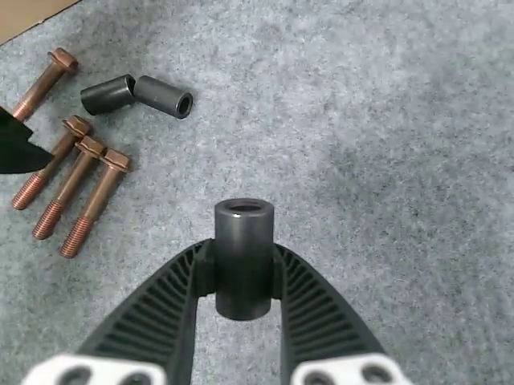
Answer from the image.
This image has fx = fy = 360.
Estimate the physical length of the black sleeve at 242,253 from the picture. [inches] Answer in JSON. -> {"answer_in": 1.6}
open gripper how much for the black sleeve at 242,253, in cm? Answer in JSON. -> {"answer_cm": 1.9}
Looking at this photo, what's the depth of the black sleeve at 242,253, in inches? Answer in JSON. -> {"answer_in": 4.5}
